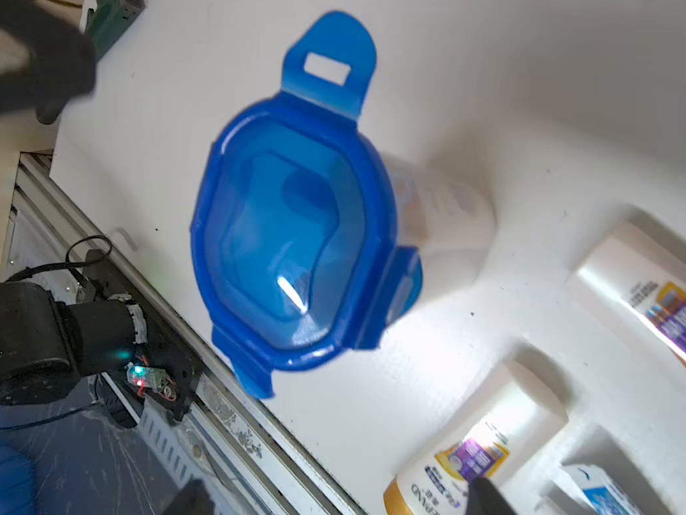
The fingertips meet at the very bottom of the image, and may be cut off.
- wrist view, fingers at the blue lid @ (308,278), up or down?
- Up.
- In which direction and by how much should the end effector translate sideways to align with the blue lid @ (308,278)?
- Left: 0.3 inches.
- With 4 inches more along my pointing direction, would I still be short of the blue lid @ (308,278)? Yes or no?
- No.
